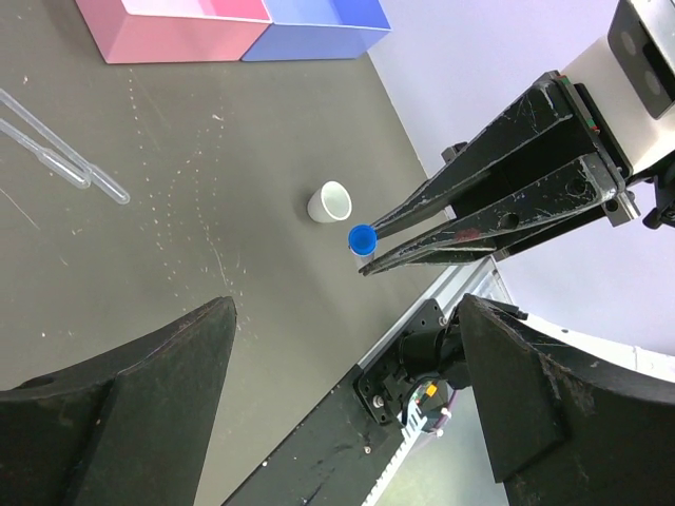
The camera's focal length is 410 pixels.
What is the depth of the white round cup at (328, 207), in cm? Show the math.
Real size ≈ 5.1 cm
Edges: (316, 220), (346, 190)
Apparent size = √((346 - 316)² + (220 - 190)²) = 42 px
Distance from the camera = focal length × real size / apparent size = 410 × 5.1 / 42 = 49.8 cm
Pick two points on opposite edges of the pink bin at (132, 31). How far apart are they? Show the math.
Real size ≈ 15.4 cm
Edges: (91, 31), (262, 31)
Apparent size = 262 - 91 = 171 px
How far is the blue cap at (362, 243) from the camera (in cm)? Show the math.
Real size ≈ 1.4 cm
Edges: (362, 225), (362, 255)
Apparent size = 255 - 225 = 30 px
Distance from the camera = focal length × real size / apparent size = 410 × 1.4 / 30 = 19.1 cm
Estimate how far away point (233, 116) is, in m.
0.445
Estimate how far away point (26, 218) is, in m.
0.296
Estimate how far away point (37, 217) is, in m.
0.301
